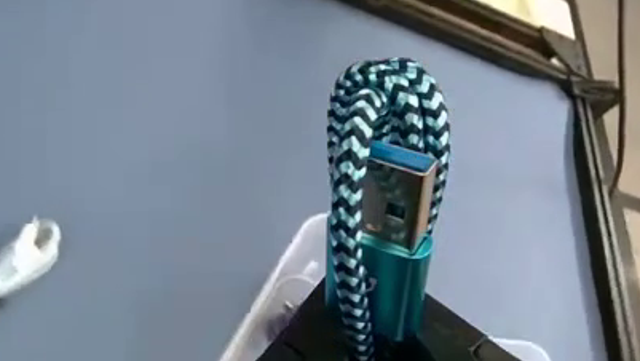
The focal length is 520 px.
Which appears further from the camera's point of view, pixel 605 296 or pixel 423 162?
pixel 605 296

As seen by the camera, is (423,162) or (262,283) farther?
(262,283)

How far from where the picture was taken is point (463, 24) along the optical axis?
0.567 metres

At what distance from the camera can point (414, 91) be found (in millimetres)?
78

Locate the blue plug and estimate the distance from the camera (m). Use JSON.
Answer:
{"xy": [395, 202], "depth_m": 0.075}

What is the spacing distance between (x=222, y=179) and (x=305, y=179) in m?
0.067

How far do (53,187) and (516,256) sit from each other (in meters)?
0.376

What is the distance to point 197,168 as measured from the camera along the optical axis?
38.9 centimetres

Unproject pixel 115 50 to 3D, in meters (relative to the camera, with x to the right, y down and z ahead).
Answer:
(-0.159, -0.101, 0.413)

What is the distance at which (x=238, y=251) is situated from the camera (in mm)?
370

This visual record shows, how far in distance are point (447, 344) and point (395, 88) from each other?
0.122 feet

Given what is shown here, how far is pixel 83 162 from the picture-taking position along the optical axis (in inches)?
14.21

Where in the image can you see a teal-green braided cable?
(375, 234)

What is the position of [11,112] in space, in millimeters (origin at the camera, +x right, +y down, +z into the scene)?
(-211, -46, 360)

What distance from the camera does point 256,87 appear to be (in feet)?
1.461

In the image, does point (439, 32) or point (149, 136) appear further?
point (439, 32)

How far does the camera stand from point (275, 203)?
0.399 meters

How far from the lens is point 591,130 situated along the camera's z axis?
56.5 cm

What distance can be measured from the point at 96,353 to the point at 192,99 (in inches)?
7.99
